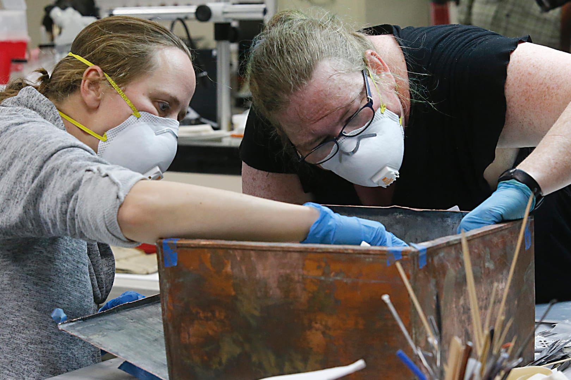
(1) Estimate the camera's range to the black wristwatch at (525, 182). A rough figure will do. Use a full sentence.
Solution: The estimated depth of the black wristwatch at (525, 182) from the camera is 140 cm.
